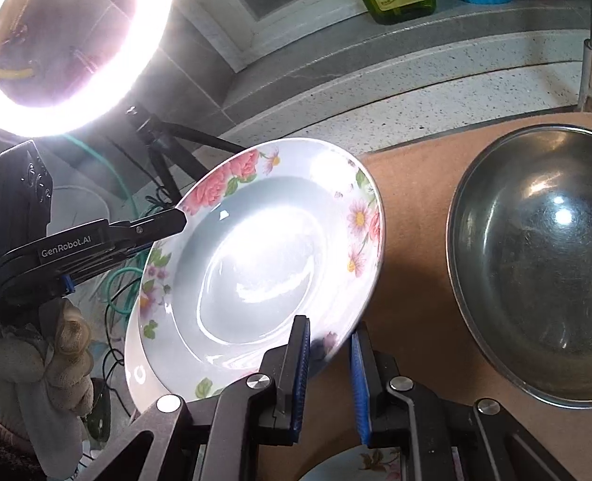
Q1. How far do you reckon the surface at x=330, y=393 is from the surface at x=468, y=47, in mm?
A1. 393mm.

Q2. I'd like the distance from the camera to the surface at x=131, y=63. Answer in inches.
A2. 8.5in.

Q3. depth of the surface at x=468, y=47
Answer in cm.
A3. 24.8cm.

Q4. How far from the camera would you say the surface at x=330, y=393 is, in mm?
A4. 181mm.

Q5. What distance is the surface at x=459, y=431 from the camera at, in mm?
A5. 57mm.

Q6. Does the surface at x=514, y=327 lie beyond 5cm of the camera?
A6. Yes.

